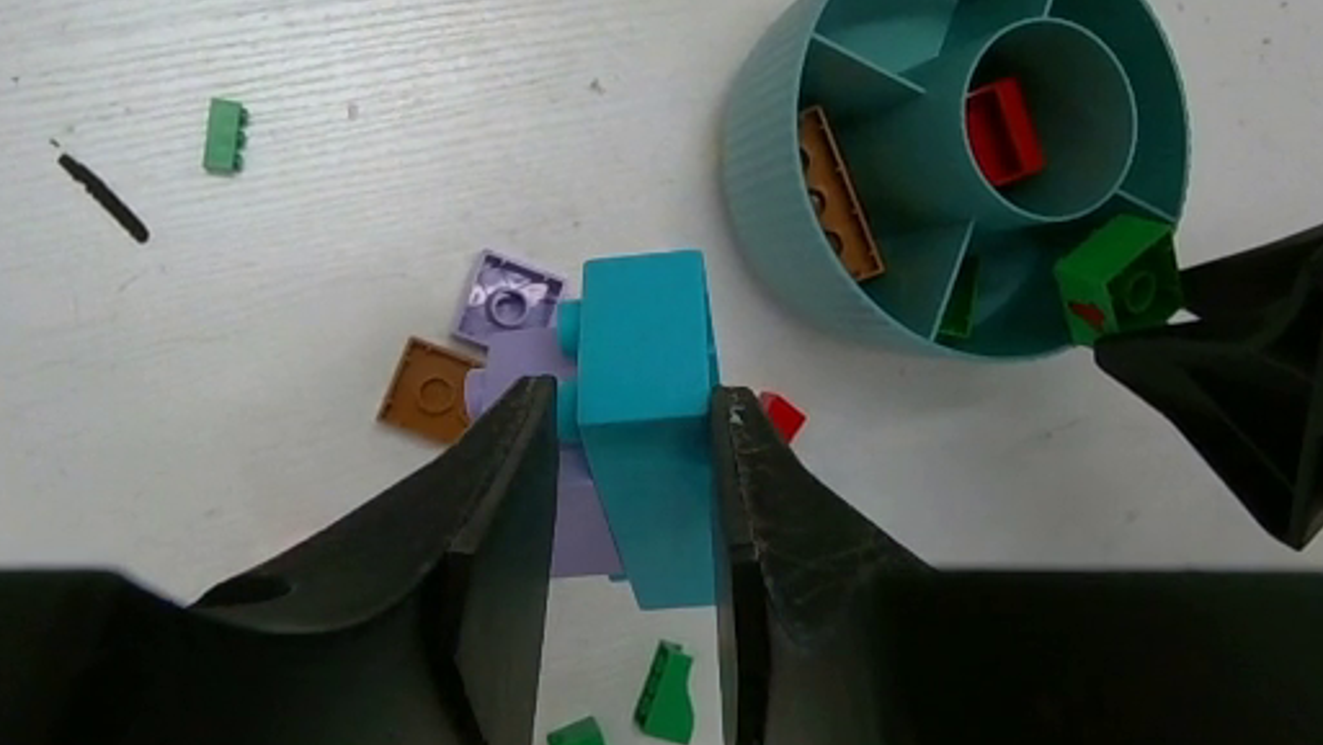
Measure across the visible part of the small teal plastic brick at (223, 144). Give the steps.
Real span ≈ 2.5 cm
Endpoints: (220, 174), (229, 102)
Apparent span = sqrt((229 - 220)^2 + (174 - 102)^2) = 73 px
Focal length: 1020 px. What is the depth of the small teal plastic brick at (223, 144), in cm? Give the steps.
Depth = focal length * real span / apparent span = 1020 * 2.5 / 73 = 34.9 cm
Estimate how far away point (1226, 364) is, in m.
0.257
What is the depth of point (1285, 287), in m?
0.284
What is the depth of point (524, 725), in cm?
11.2
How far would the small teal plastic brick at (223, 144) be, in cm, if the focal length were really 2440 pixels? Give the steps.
Depth = focal length * real span / apparent span = 2440 * 2.5 / 73 = 83.6 cm
